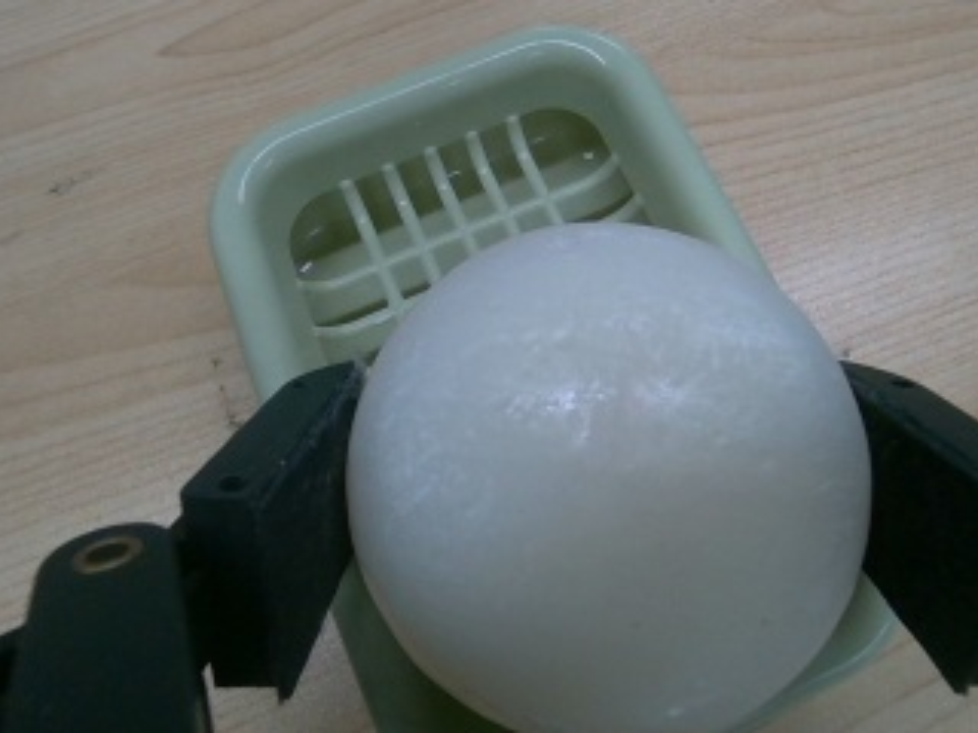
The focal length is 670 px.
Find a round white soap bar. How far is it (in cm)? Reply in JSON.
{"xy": [609, 447], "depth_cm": 6.9}
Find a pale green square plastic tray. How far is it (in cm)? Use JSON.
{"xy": [524, 138], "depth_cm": 13.2}
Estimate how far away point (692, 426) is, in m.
0.070
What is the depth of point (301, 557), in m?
0.073
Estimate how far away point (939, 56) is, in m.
0.159
